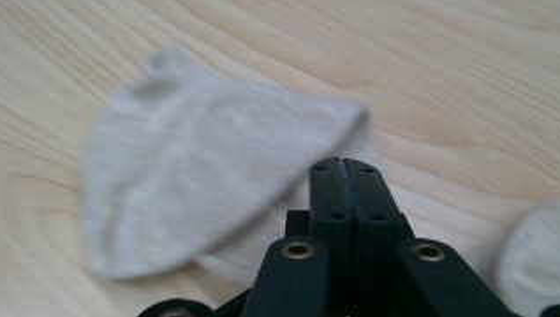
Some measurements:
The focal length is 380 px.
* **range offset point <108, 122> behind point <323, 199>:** 3.1 inches
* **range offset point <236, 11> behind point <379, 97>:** 1.4 inches
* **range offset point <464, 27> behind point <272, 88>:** 1.2 inches
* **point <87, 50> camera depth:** 7.3 inches
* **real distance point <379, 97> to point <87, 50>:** 5.3 inches
